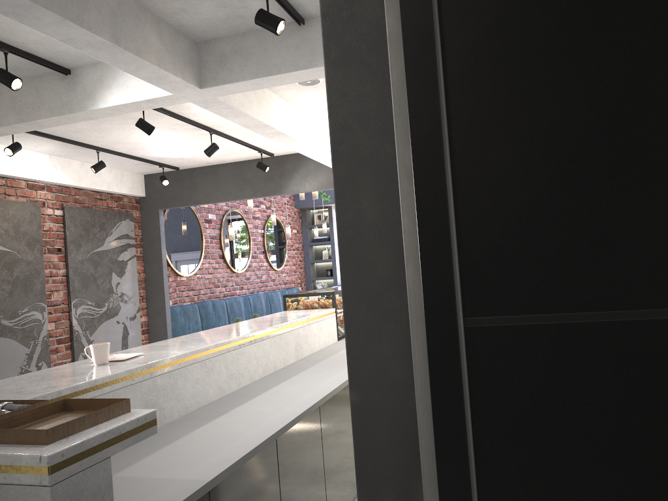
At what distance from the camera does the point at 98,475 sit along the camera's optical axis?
4.63 feet

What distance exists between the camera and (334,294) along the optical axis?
207 inches

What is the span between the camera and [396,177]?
3.40ft

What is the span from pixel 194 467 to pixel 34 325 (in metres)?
4.81

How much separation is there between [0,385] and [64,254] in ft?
15.4

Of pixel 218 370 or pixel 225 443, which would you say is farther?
pixel 218 370

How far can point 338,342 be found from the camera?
5137 mm

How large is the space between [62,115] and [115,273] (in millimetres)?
3683

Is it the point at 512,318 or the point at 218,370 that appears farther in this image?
the point at 218,370

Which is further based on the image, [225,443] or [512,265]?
[225,443]

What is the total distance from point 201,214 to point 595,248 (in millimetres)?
9045

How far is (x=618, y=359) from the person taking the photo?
91 centimetres

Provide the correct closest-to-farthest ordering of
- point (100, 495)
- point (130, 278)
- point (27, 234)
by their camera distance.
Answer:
point (100, 495) → point (27, 234) → point (130, 278)

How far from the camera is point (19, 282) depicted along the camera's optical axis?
5.92m

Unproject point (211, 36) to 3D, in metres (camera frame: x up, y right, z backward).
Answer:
(1.36, -0.76, -3.59)

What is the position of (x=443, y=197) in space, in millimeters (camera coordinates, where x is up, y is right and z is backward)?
(99, 186, -977)

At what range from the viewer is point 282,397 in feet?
10.1

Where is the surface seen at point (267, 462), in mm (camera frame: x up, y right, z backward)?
(-902, -289, -2523)

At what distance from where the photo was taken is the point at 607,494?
3.01 ft

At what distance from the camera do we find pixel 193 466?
80.8 inches

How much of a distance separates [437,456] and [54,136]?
5636 millimetres

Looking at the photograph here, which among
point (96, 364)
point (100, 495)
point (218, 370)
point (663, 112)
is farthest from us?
point (218, 370)

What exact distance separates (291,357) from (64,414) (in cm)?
258
